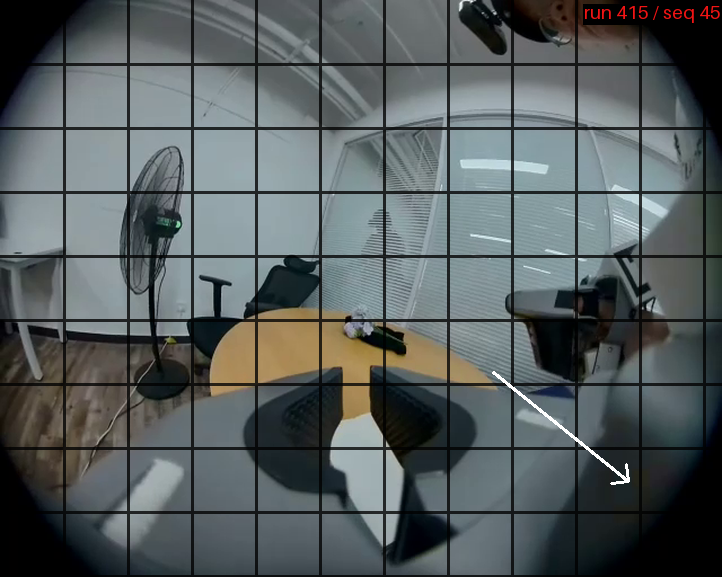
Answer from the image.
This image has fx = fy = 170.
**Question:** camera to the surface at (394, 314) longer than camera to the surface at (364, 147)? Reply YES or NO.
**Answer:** NO

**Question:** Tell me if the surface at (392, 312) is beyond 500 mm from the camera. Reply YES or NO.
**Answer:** YES

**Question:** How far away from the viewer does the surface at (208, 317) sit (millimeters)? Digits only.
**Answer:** 951

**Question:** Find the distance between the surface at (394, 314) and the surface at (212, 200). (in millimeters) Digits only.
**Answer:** 1675

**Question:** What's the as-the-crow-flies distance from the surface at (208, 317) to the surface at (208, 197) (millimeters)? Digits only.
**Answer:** 941

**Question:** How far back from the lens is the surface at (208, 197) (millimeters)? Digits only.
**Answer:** 1016

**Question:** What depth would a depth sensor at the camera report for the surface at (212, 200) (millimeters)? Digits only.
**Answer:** 1048

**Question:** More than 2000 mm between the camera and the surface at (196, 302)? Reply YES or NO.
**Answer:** NO

